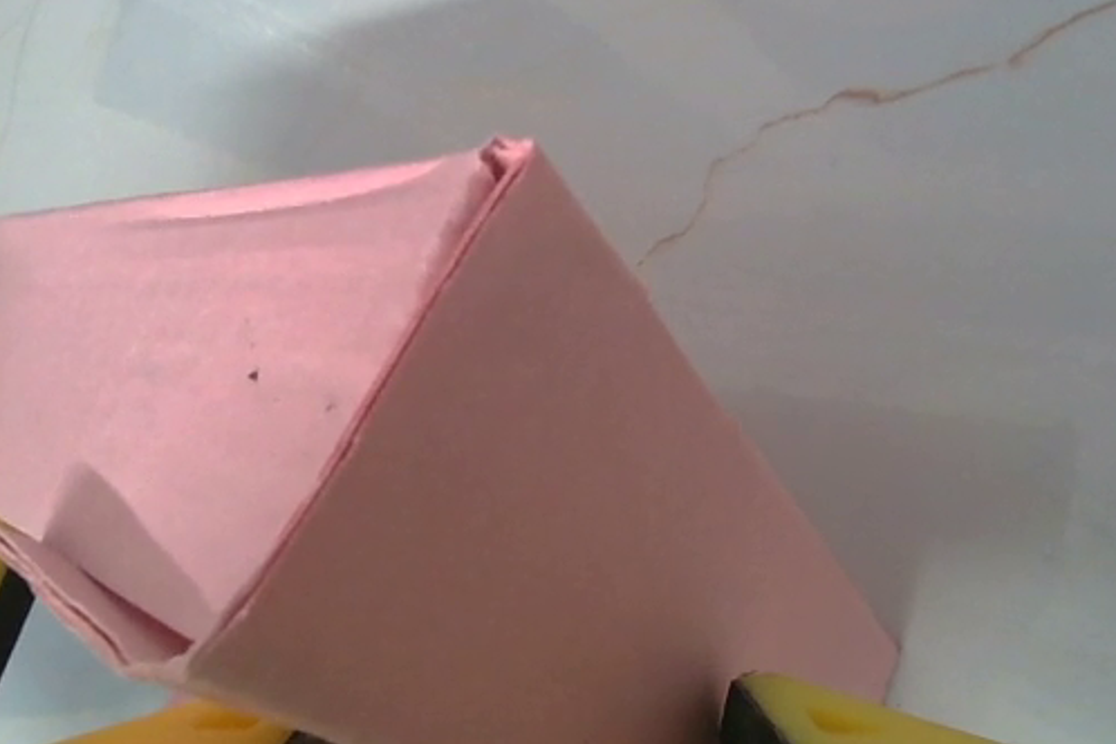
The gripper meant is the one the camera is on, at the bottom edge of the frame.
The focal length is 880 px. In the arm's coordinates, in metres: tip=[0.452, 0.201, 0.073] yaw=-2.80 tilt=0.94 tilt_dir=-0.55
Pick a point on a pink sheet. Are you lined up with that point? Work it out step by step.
Pink sheet: at (359, 456)
Where the gripper would land if lowered straight down: (777, 677)
Error right in the picture: about 0.016 m (measured parallel to the ground, though from here the point appears left of the landing spot)
Error up in the picture: about 0.022 m
Picture right, in the arm's axes = (cos(yaw), sin(yaw)) = (cos(-2.80), sin(-2.80)) = (-0.942, -0.335)
Picture up, in the arm's axes = (-sin(yaw), cos(yaw)) = (0.335, -0.942)
Move = error right * picture right + error up * picture up = 0.016 * (-0.942, -0.335) + 0.022 * (0.335, -0.942) = (-0.008, -0.026) m
Goal = tip + move = (0.452, 0.201) + (-0.008, -0.026) = (0.444, 0.175) m
Distance to move = sqrt((-0.008)^2 + (-0.026)^2) = 0.027 m
Lined up (within 0.02 m)? 0.027 >= 0.02, so no
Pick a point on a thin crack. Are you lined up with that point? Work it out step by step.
Thin crack: at (863, 97)
Where the gripper would land if lowered straight down: (777, 677)
Error right in the picture: about 0.021 m
Error up in the picture: about 0.090 m
Picture right, in the arm's axes = (cos(yaw), sin(yaw)) = (cos(-2.80), sin(-2.80)) = (-0.942, -0.335)
Picture up, in the arm's axes = (-sin(yaw), cos(yaw)) = (0.335, -0.942)
Move = error right * picture right + error up * picture up = 0.021 * (-0.942, -0.335) + 0.090 * (0.335, -0.942) = (0.010, -0.092) m
Goal = tip + move = (0.452, 0.201) + (0.010, -0.092) = (0.462, 0.109) m
Distance to move = sqrt(0.010^2 + (-0.092)^2) = 0.093 m
Lined up (within 0.02 m)? 0.093 >= 0.02, so no
